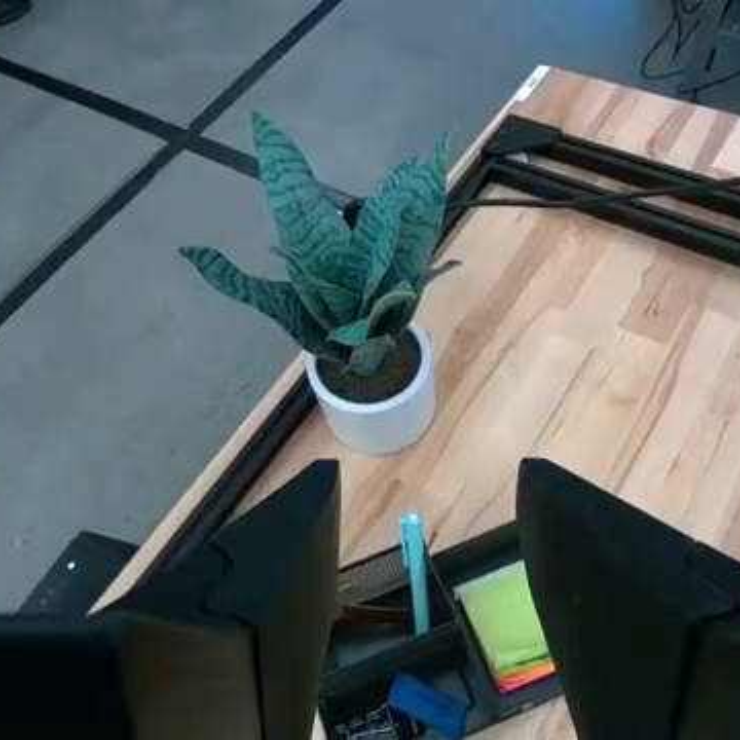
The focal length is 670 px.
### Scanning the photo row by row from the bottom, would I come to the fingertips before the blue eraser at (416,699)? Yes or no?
no

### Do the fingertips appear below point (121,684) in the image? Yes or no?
no

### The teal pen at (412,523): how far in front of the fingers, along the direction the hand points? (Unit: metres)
0.24 metres

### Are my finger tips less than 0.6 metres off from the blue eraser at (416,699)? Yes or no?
yes

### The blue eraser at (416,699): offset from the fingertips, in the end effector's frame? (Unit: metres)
right by 0.02 metres, down by 0.29 metres and forward by 0.23 metres

